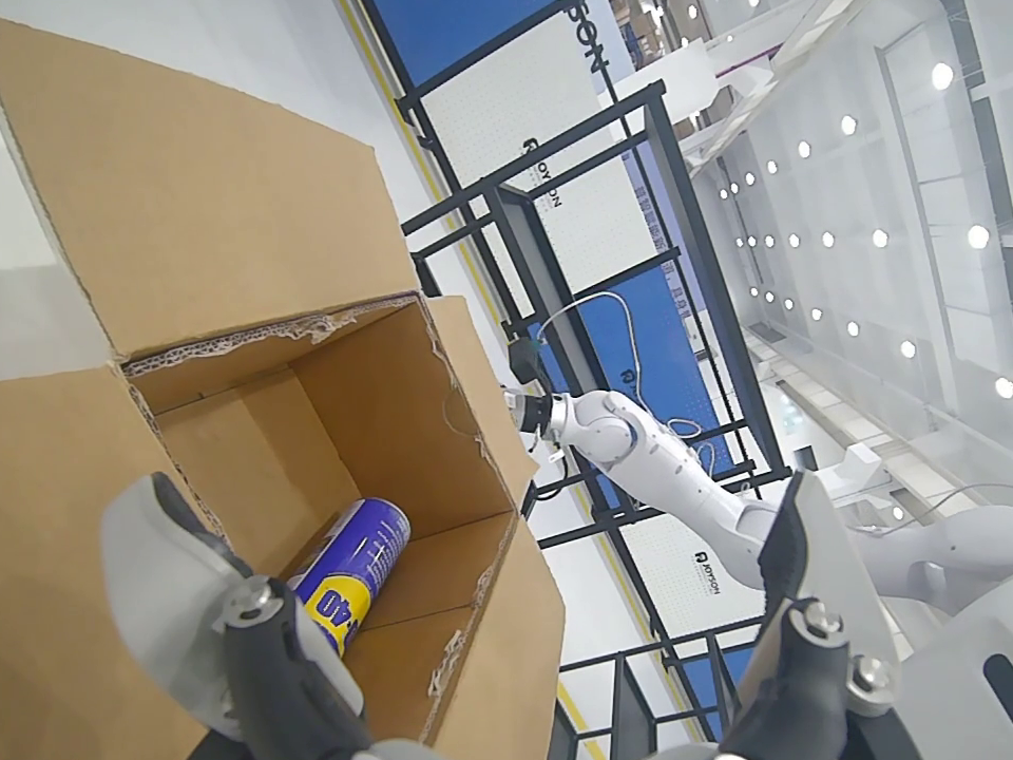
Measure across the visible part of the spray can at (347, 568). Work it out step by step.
Physical size ≈ 5.3 cm
Edge pixels: (320, 551), (380, 588)
Size in the image = sqrt((380 - 320)^2 + (588 - 551)^2) = 70 px
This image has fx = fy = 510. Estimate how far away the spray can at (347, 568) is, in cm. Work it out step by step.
Depth = focal length * physical size / size in the image = 510 * 5.3 / 70 = 38.6 cm
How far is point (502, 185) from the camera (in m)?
0.976
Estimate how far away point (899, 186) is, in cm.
432.8
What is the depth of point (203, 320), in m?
0.207
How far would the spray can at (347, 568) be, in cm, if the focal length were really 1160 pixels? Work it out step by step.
Depth = focal length * physical size / size in the image = 1160 * 5.3 / 70 = 87.8 cm
